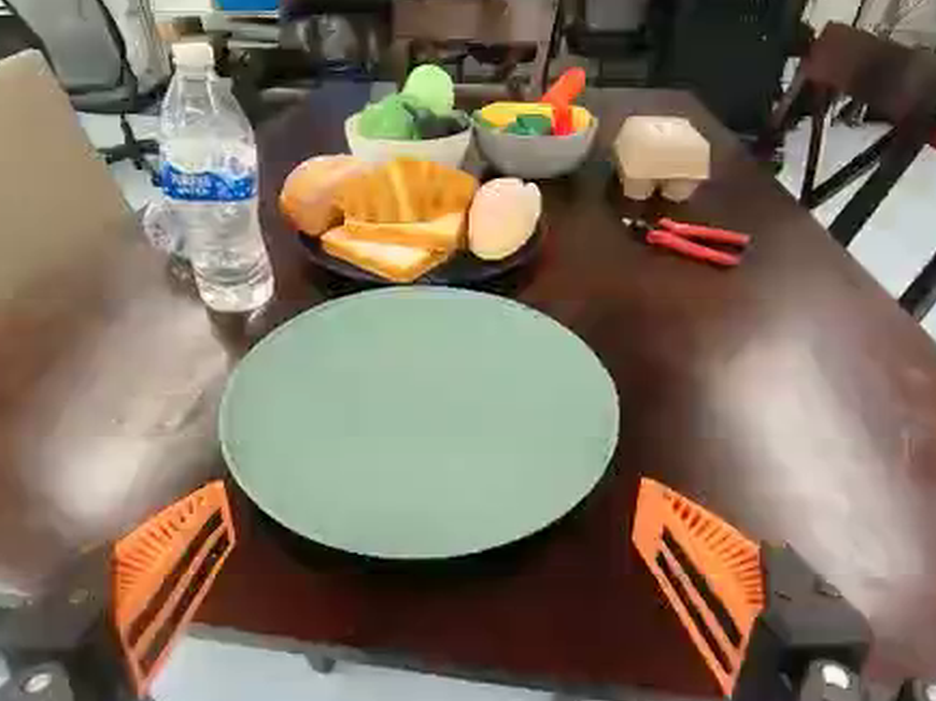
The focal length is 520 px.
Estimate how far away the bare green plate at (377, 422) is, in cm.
31.8
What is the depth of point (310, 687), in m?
0.843
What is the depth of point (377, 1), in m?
2.464
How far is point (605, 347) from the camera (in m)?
0.405
